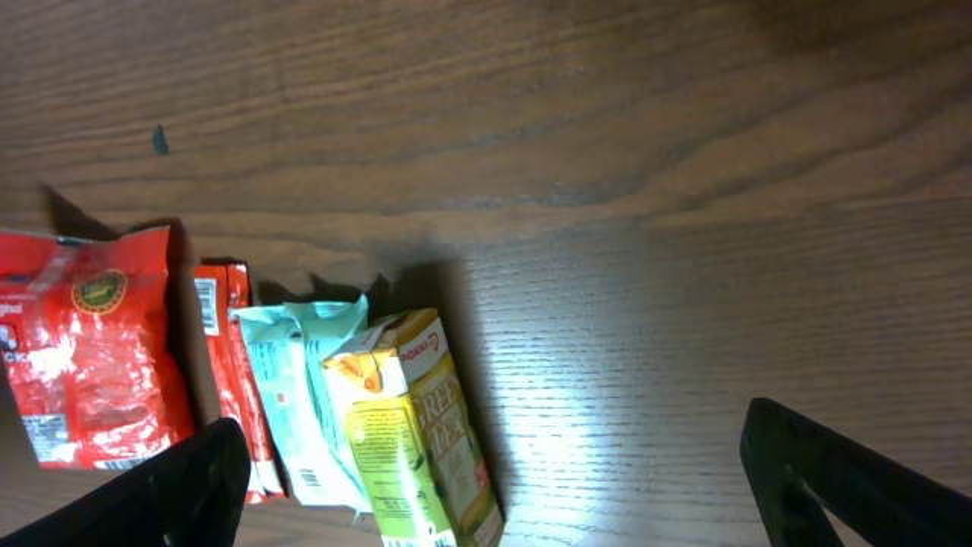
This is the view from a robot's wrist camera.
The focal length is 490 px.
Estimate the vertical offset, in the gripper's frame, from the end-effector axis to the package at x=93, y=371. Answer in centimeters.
9.6 centimeters down
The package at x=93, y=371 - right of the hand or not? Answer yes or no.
No
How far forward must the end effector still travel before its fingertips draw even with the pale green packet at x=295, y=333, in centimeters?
14.4 centimeters
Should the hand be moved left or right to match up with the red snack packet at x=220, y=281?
Left
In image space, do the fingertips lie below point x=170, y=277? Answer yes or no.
Yes
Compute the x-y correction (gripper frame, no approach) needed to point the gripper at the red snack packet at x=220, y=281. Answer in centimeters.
15.0 centimeters to the left, 5.1 centimeters down
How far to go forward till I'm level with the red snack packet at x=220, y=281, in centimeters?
18.0 centimeters
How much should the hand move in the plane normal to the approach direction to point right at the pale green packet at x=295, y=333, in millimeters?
97 millimeters to the left, 63 millimeters down
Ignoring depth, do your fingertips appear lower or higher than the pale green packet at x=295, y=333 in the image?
Lower
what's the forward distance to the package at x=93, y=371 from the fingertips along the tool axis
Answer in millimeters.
155 millimeters
